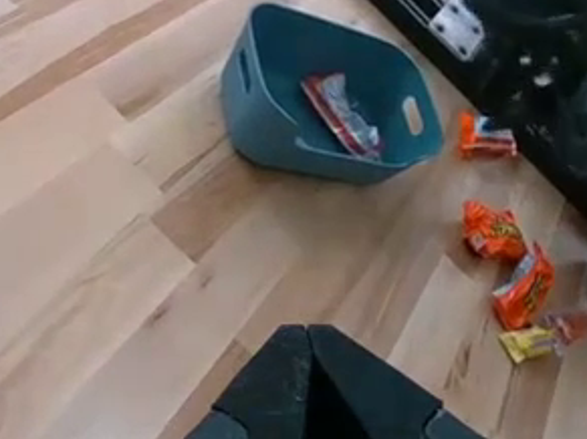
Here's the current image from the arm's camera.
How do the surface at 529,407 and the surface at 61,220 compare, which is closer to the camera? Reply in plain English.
The surface at 61,220, by the look of it.
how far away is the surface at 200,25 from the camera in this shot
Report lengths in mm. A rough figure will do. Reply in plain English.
489mm from the camera.
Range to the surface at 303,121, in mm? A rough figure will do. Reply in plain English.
I'd say 494mm.
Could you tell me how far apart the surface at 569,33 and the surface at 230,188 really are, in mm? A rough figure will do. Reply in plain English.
Roughly 244mm in a straight line.
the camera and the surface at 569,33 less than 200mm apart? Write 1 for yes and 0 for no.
0
